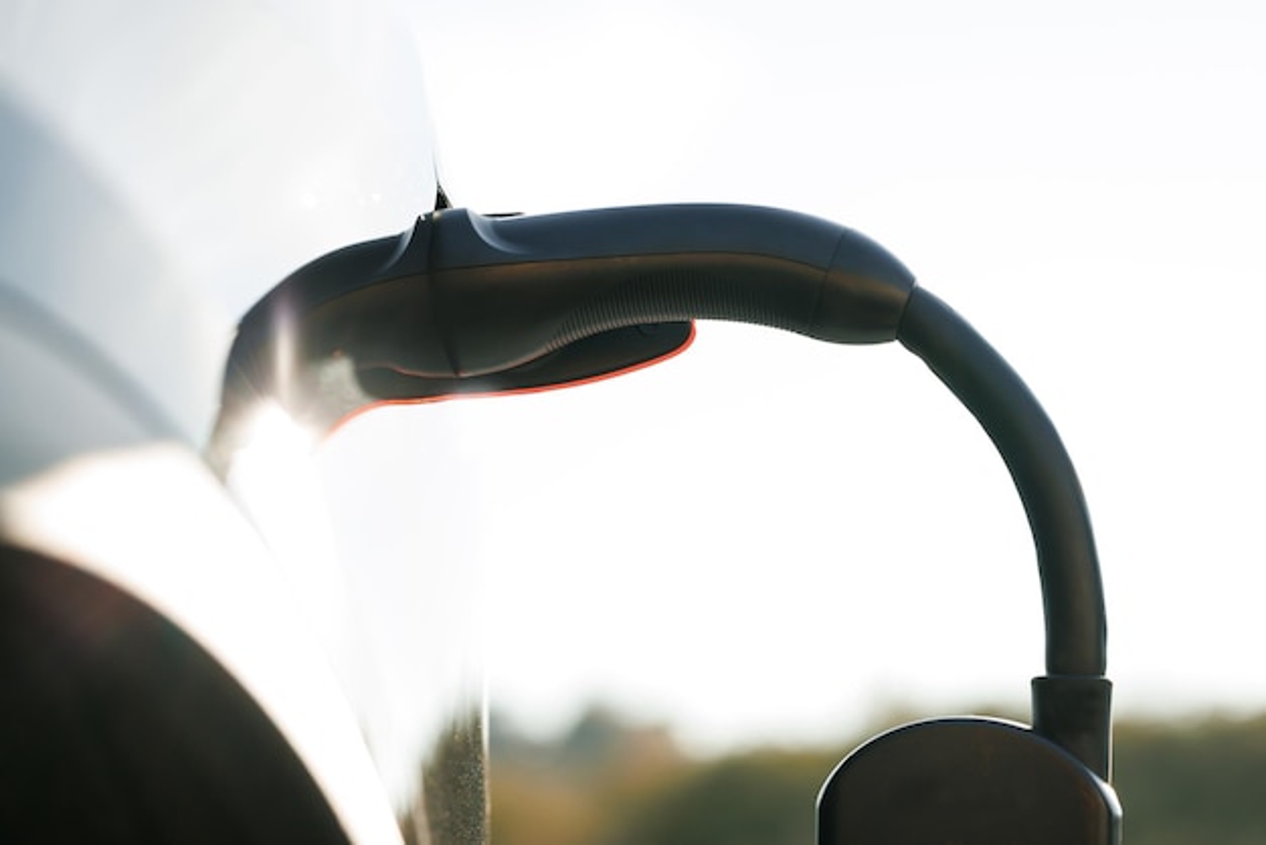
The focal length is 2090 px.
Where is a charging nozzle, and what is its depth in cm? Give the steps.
Location: (634, 322)
Opposite edges: (294, 273), (1076, 480)
Size in pixels = √((1076 - 294)² + (480 - 273)²) = 809 px
True size ≈ 31.0 cm
Distance from the camera = focal length · true size / size in pixels = 2090 · 31.0 / 809 = 80.1 cm
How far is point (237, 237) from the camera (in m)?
0.687
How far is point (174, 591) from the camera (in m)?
0.612
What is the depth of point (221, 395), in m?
0.664
